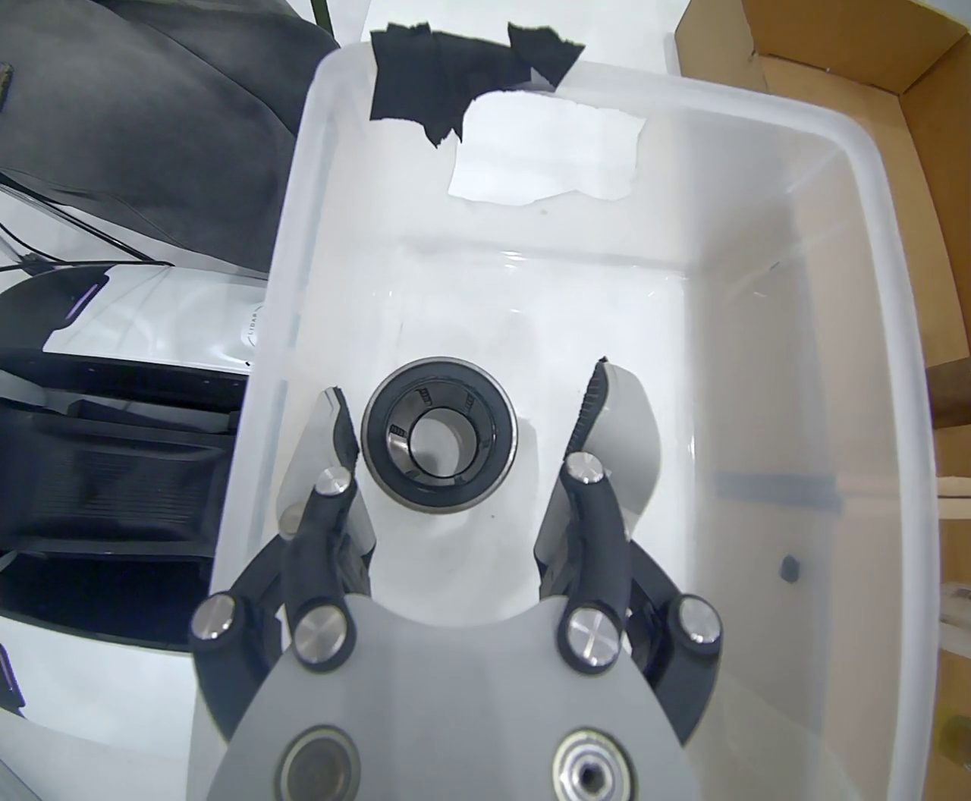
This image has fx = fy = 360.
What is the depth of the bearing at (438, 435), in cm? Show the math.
Actual size ≈ 5.1 cm
Endpoints: (438, 357), (438, 513)
Size in pixels = 513 - 357 = 156 px
Distance from the camera = focal length * actual size / size in pixels = 360 * 5.1 / 156 = 11.8 cm
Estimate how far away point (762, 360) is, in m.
0.15
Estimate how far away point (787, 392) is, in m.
0.14
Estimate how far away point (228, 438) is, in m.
0.50
